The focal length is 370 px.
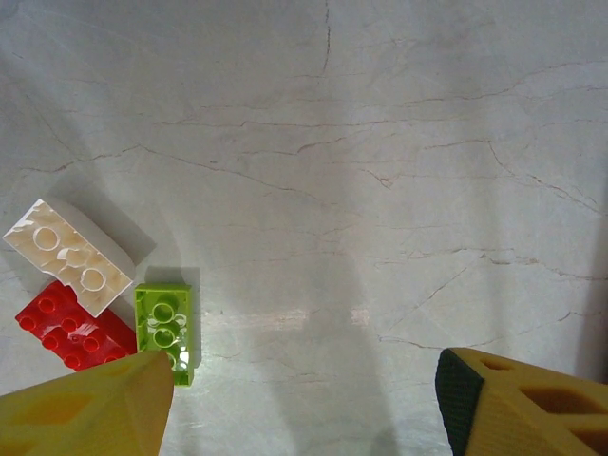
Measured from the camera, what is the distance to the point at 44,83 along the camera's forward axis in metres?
0.202

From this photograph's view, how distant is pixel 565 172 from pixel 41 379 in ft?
1.165

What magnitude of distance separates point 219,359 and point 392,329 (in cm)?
11.4

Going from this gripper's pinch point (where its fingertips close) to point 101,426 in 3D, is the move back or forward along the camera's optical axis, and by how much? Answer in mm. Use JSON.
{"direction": "back", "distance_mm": 31}

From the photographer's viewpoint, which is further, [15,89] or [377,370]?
[377,370]

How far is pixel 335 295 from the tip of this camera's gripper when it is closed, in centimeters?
14.5

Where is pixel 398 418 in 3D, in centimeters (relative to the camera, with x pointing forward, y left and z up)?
(25.8, -6.9, -13.1)

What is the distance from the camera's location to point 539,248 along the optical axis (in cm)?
23.5

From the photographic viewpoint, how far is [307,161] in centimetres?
21.7

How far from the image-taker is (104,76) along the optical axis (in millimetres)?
203

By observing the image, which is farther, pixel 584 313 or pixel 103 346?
pixel 584 313

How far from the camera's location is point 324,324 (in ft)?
0.787

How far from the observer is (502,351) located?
250 millimetres

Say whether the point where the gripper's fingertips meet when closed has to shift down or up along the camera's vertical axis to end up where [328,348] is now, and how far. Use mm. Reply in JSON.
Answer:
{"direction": "down", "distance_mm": 43}

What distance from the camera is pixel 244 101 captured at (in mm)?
209

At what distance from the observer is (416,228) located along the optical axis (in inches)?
9.02

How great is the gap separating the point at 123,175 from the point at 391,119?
0.158 metres

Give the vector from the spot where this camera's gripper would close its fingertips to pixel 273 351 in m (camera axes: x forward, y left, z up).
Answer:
(0.150, 0.019, -0.045)

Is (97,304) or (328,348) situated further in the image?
(328,348)

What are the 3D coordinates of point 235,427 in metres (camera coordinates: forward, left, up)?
(0.253, 0.044, -0.136)

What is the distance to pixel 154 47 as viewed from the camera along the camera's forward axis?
0.201m

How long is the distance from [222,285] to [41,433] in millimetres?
174

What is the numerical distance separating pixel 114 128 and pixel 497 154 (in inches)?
8.78

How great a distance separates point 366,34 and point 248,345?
0.198 metres

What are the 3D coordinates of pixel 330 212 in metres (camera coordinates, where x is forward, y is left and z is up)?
(0.224, -0.018, 0.010)
